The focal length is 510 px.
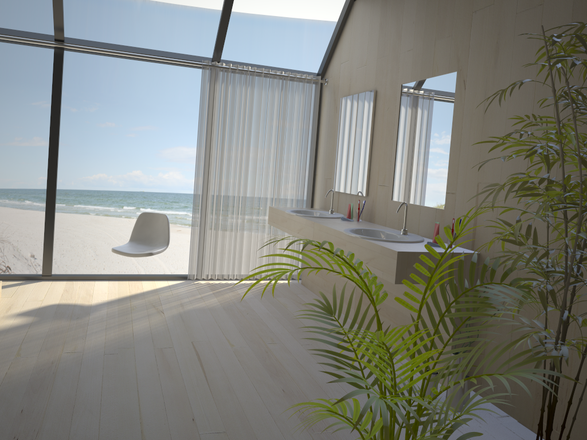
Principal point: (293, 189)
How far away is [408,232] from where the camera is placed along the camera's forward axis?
343 cm

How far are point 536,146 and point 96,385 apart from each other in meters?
2.30

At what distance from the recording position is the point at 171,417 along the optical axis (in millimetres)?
2309

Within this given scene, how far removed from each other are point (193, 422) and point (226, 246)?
8.97ft

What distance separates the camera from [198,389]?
2.60 m

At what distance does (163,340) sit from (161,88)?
12.3m

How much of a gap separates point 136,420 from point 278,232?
9.78ft

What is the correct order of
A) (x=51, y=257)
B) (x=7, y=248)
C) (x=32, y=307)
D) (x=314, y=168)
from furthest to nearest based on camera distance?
(x=7, y=248)
(x=314, y=168)
(x=51, y=257)
(x=32, y=307)

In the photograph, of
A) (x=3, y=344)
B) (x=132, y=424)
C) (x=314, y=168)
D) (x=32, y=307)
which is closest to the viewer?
(x=132, y=424)

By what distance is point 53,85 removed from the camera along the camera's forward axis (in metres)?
4.44

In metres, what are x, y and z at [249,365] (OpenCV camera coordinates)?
(-0.26, 1.03, 2.96)

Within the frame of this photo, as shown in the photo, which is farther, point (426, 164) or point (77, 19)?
point (77, 19)

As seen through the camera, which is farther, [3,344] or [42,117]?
[42,117]

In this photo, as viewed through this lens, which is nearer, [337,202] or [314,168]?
[337,202]

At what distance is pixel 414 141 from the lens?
3560 millimetres

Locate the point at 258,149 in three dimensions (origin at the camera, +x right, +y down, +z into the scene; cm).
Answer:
(-34, -39, 499)

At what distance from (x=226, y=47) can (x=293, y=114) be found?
10554 millimetres

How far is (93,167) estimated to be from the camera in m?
14.2

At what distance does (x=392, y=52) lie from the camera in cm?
391

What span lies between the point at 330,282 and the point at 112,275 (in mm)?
2033

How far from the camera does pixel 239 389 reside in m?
2.64

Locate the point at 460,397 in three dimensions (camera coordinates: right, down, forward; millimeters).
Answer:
(846, 1053, 2571)

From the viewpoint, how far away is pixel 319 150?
205 inches
